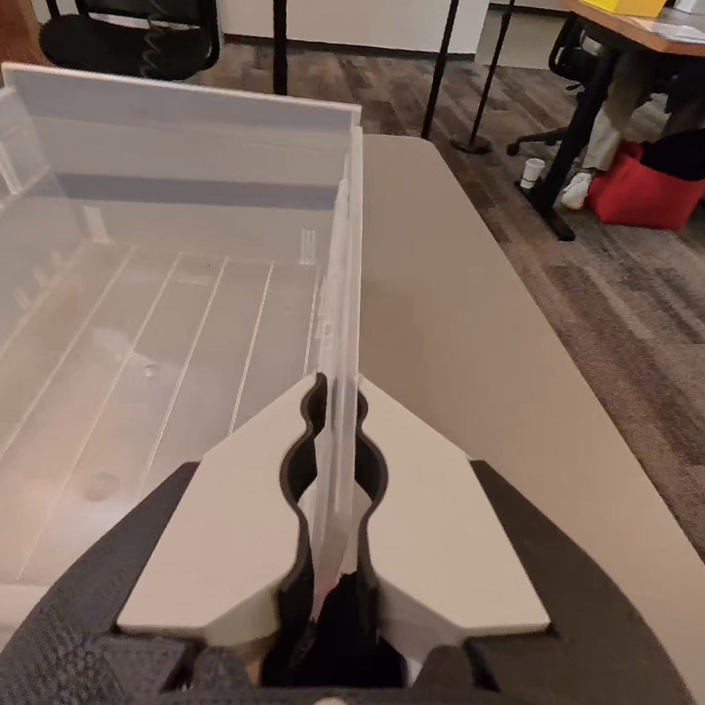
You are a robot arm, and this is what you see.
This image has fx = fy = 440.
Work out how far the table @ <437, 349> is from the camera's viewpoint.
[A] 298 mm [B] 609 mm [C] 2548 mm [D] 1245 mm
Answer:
A
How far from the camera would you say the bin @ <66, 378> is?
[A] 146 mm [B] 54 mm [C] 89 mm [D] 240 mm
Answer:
D
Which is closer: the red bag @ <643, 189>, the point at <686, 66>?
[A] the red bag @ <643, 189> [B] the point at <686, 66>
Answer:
B
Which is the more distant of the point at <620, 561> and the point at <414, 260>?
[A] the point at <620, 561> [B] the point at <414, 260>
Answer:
B
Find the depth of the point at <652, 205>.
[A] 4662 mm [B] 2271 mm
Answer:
B
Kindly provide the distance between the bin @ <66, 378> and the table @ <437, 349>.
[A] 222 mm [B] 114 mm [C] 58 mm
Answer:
A
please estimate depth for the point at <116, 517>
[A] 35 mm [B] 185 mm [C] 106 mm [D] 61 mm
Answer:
B
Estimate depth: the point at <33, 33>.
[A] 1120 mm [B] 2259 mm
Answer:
B
